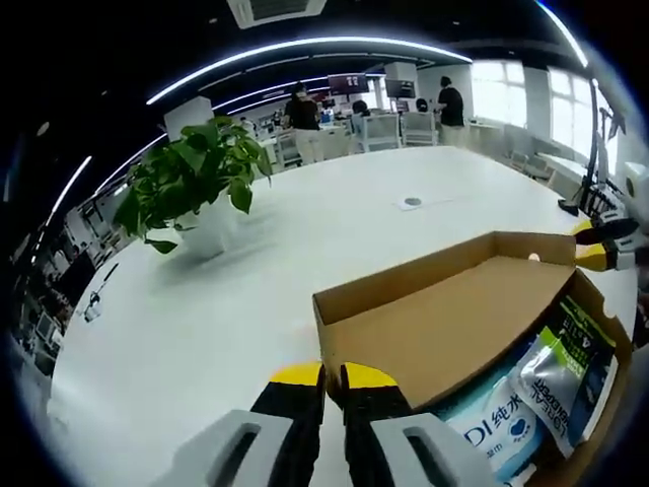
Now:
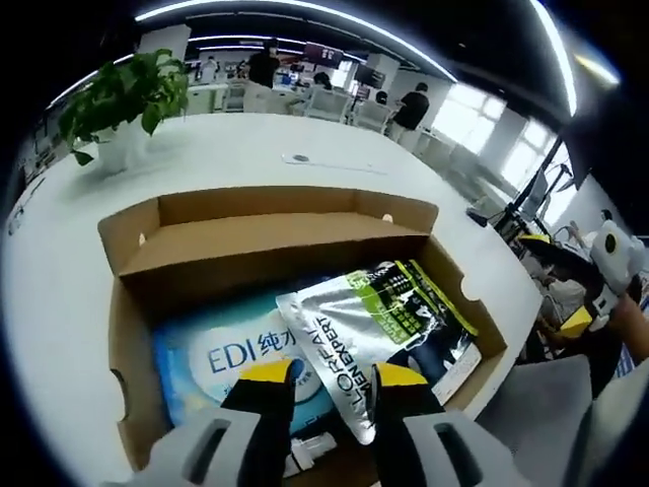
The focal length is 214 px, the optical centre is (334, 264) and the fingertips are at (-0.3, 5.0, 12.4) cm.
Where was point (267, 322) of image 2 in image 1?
[493, 400]
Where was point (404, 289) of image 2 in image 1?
[572, 328]
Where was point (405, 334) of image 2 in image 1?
[581, 368]
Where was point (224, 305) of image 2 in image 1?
[450, 401]
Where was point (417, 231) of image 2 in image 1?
[566, 267]
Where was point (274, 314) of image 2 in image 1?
[497, 391]
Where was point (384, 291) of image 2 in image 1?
[563, 336]
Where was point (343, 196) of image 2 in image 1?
[486, 243]
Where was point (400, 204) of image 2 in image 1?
[540, 241]
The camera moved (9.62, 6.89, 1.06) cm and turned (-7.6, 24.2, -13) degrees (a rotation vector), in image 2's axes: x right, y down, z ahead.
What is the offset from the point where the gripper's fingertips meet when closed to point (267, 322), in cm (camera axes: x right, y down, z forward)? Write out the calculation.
Same point in image 1: (493, 400)
Lens distortion: too large to triangulate
Depth ≈ 15.1 cm
Right of the camera ≈ -5.1 cm
Down from the camera ≈ 4.3 cm
Offset = (right, down, depth) - fingertips = (-5.1, 4.3, 15.1) - (-0.3, 5.0, 12.4) = (-4.8, -0.7, 2.7) cm
Between the fingers? no
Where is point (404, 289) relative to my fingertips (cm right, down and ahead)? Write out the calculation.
Same point in image 1: (572, 328)
Lens distortion: too large to triangulate
Depth ≈ 19.3 cm
Right of the camera ≈ 6.5 cm
Down from the camera ≈ 2.4 cm
Offset = (right, down, depth) - fingertips = (6.5, 2.4, 19.3) - (-0.3, 5.0, 12.4) = (6.8, -2.6, 6.9) cm
Between the fingers? no
